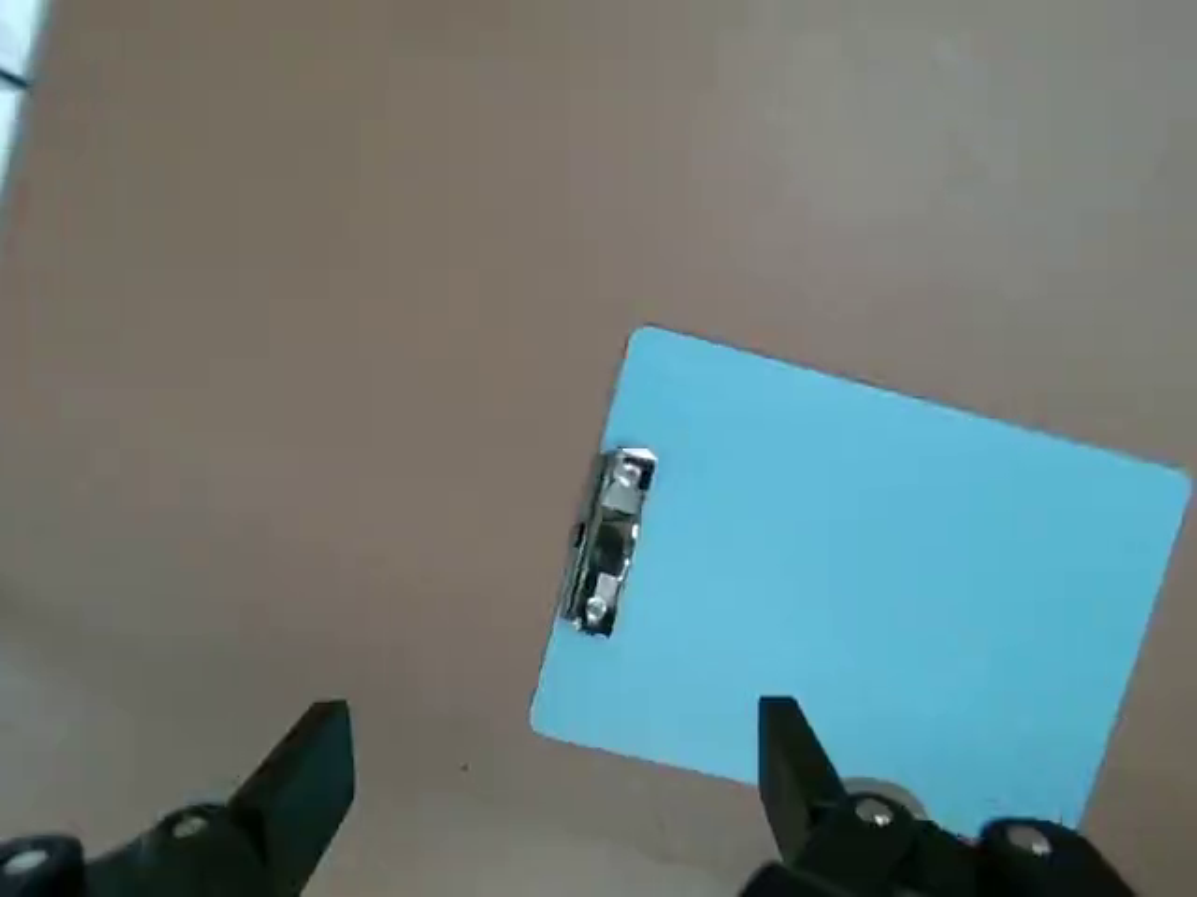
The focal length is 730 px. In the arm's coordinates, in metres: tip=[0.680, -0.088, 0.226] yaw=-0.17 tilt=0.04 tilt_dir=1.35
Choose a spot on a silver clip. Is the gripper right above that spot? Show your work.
Silver clip: pixel (605, 533)
Going straight down, the gripper lands at: (585, 525)
Offset right in the image ≈ 0.010 m
Offset up in the image ≈ -0.004 m
Image right, in the arm's axes = (cos(yaw), sin(yaw)) = (cos(-0.17), sin(-0.17)) = (0.986, -0.169)
Image up, in the arm's axes = (-sin(yaw), cos(yaw)) = (0.169, 0.986)
Move = offset right × image right + offset up × image up = 0.010 × (0.986, -0.169) + (-0.004) × (0.169, 0.986) = (0.009, -0.006) m
Goal = tip + move = (0.680, -0.088) + (0.009, -0.006) = (0.689, -0.094) m
Distance to move = √(0.009² + (-0.006)²) = 0.011 m
Lined up (within 0.02 m)? 0.011 < 0.02, so yes
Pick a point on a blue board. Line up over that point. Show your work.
Blue board: pixel (928, 570)
Going straight down, the gripper lands at: (585, 525)
Offset right in the image ≈ 0.180 m
Offset up in the image ≈ -0.027 m
Image right, in the arm's axes = (cos(yaw), sin(yaw)) = (cos(-0.17), sin(-0.17)) = (0.986, -0.169)
Image up, in the arm's axes = (-sin(yaw), cos(yaw)) = (0.169, 0.986)
Move = offset right × image right + offset up × image up = 0.180 × (0.986, -0.169) + (-0.027) × (0.169, 0.986) = (0.173, -0.057) m
Goal = tip + move = (0.680, -0.088) + (0.173, -0.057) = (0.853, -0.145) m
Distance to move = √(0.173² + (-0.057)²) = 0.182 m
Already lined up (within 0.02 m)? 0.182 ≥ 0.02, so no
